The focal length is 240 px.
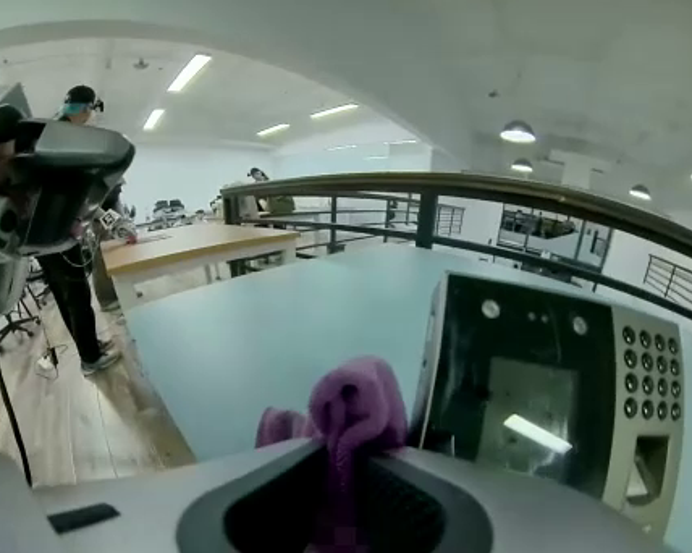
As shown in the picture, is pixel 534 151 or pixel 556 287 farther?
pixel 534 151

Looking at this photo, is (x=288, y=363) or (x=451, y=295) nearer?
(x=451, y=295)

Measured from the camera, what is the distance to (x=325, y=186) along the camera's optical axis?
1.181 m

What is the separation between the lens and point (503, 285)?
105 millimetres

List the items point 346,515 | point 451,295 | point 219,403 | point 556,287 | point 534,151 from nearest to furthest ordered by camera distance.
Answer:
point 346,515
point 451,295
point 219,403
point 556,287
point 534,151

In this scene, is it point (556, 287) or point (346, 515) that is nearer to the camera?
point (346, 515)

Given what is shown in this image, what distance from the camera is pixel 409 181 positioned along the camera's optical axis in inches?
35.16

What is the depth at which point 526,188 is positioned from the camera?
65.7cm

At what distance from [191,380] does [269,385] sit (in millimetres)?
71

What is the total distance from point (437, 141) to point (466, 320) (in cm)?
518.0

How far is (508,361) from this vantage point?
87 millimetres

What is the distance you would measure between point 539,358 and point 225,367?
0.231m

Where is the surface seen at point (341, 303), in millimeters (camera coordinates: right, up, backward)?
(-6, -39, -361)

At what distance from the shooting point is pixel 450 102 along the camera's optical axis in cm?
366.3

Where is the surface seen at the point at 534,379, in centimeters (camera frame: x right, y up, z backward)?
(7.9, -3.9, -8.1)

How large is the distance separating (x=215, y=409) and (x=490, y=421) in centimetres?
17.7

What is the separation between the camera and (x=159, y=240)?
1.043 meters

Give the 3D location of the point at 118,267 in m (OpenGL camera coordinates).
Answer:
(-0.690, 0.055, -0.588)

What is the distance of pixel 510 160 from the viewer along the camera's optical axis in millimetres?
4953

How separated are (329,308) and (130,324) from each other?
0.275 metres

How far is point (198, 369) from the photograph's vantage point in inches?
7.56

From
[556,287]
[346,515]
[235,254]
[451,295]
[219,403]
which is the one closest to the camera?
[346,515]

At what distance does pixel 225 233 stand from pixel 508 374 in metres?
1.285
